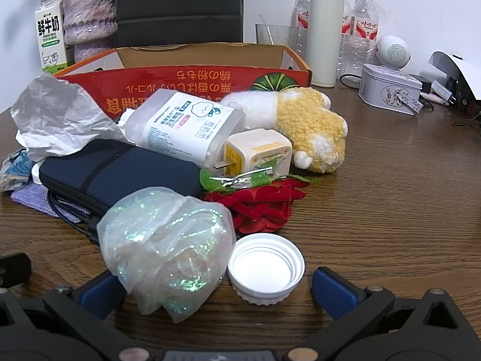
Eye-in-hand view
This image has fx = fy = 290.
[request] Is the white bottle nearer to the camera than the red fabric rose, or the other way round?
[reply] In the depth comparison of the red fabric rose and the white bottle, the closer one is the red fabric rose.
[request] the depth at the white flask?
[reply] The photo places the white flask at a depth of 41.4 cm.
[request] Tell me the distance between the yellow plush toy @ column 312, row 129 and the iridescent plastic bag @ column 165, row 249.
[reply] As the crow flies, the yellow plush toy to the iridescent plastic bag is 16.6 cm.
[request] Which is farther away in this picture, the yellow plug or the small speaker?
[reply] Between the yellow plug and the small speaker, the more distant from the lens is the small speaker.
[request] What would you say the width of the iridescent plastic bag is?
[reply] The width of the iridescent plastic bag is 5.3 cm.
